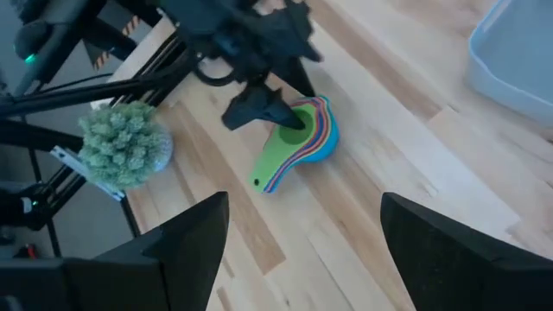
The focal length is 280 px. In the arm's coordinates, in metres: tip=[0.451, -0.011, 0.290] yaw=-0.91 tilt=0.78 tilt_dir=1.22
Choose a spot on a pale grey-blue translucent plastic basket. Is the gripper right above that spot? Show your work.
Pale grey-blue translucent plastic basket: pixel (510, 72)
Where the gripper would land: (392, 227)
Offset right in the image ≈ 0.153 m
Offset up in the image ≈ 0.181 m
Image right, in the arm's axes = (cos(yaw), sin(yaw)) = (cos(-0.91), sin(-0.91)) = (0.614, -0.790)
Image up, in the arm's axes = (-sin(yaw), cos(yaw)) = (0.790, 0.614)
Move = offset right * image right + offset up * image up = 0.153 * (0.614, -0.790) + 0.181 * (0.790, 0.614) = (0.237, -0.010) m
New position = tip + move = (0.451, -0.011) + (0.237, -0.010) = (0.688, -0.021) m
Distance to move = sqrt(0.237^2 + (-0.010)^2) = 0.237 m
Lined up (within 0.02 m)? 0.237 >= 0.02, so no
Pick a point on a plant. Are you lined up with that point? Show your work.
Plant: pixel (122, 151)
Where the gripper would land: (392, 227)
Offset right in the image ≈ -0.382 m
Offset up in the image ≈ 0.118 m
Image right, in the arm's axes = (cos(yaw), sin(yaw)) = (cos(-0.91), sin(-0.91)) = (0.614, -0.790)
Image up, in the arm's axes = (-sin(yaw), cos(yaw)) = (0.790, 0.614)
Move = offset right * image right + offset up * image up = -0.382 * (0.614, -0.790) + 0.118 * (0.790, 0.614) = (-0.141, 0.374) m
New position = tip + move = (0.451, -0.011) + (-0.141, 0.374) = (0.310, 0.363) m
Distance to move = sqrt((-0.141)^2 + 0.374^2) = 0.400 m
Lined up (within 0.02 m)? 0.400 >= 0.02, so no
